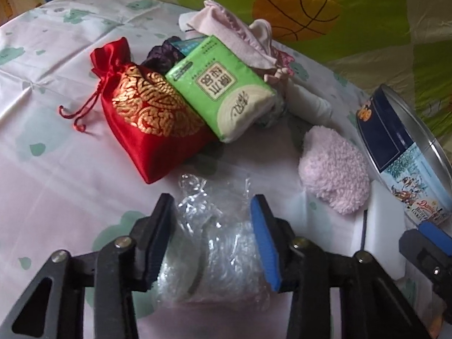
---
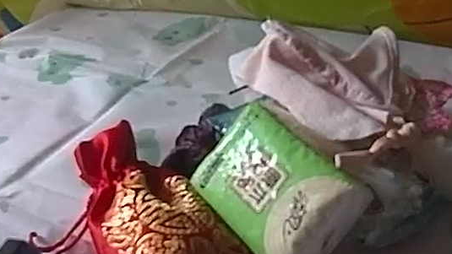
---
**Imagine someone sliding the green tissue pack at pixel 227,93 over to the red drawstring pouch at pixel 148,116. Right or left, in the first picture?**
left

